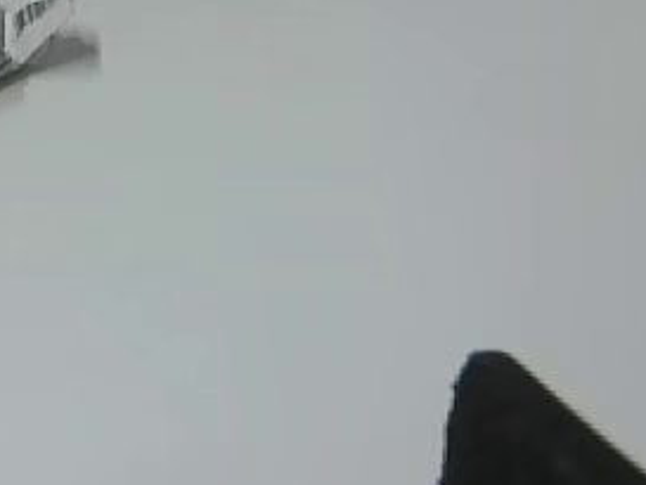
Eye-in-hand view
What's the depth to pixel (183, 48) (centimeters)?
The camera is 44.5 cm from pixel (183, 48).

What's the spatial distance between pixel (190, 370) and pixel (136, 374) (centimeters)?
Approximately 1.7 cm.

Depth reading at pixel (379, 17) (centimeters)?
Estimated at 46.3 cm.

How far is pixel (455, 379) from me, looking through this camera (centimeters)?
The depth is 37.0 cm.

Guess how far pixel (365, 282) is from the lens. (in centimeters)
Somewhere near 38.9 cm.

